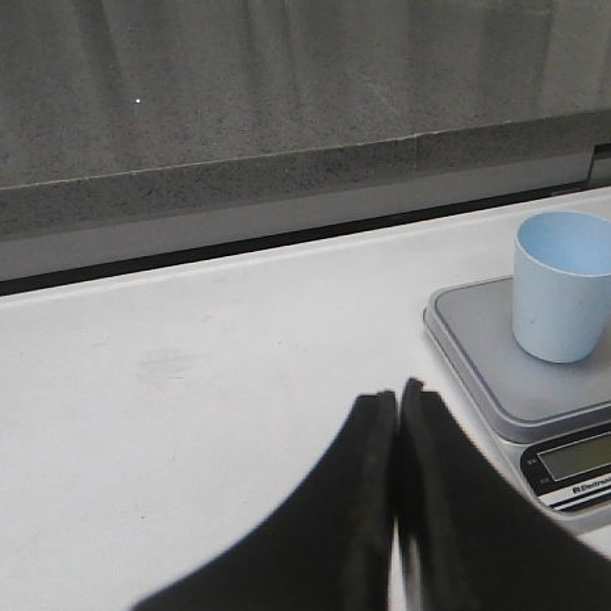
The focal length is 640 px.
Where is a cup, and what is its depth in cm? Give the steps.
Position in the image: (574, 256)
Edge pixels: (568, 361), (577, 212)
Size in the image = √((577 − 568)² + (361 − 212)²) = 149 px
Actual size ≈ 10.0 cm
Distance = focal length × actual size ÷ size in the image = 640 × 10.0 ÷ 149 = 43.0 cm
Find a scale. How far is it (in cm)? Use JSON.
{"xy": [607, 439], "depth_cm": 40.7}
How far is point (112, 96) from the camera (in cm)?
64.0
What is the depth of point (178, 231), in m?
0.568
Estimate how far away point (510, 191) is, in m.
0.687
